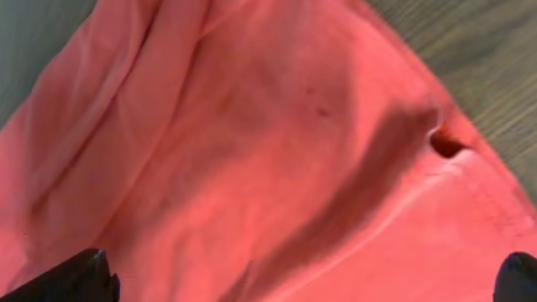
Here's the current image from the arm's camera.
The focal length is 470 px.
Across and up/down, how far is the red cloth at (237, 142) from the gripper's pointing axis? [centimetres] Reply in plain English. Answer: The gripper should go 3.7 cm left and 5.4 cm down.
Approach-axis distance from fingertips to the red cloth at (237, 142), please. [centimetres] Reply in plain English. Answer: About 15.0 cm.
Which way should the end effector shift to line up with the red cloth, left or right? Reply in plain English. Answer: Left!
